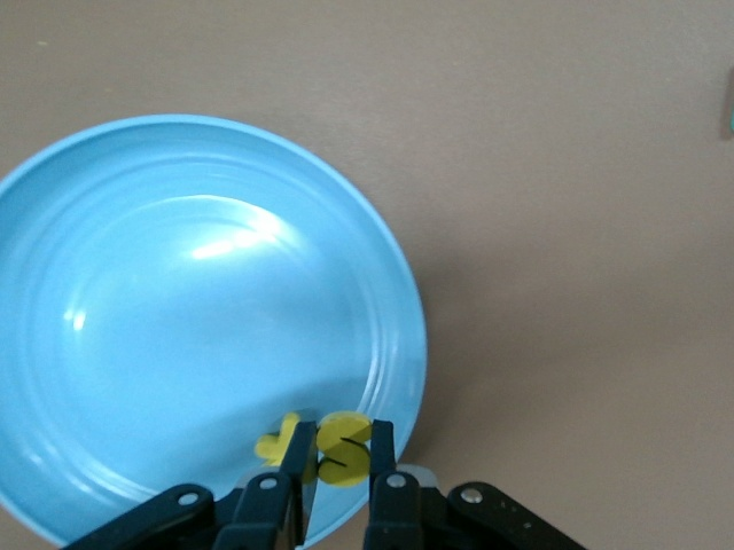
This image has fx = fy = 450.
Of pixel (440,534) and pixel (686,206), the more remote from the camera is pixel (686,206).
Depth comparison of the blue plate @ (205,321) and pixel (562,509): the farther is pixel (562,509).
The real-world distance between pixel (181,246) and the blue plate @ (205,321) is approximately 0.04 meters.
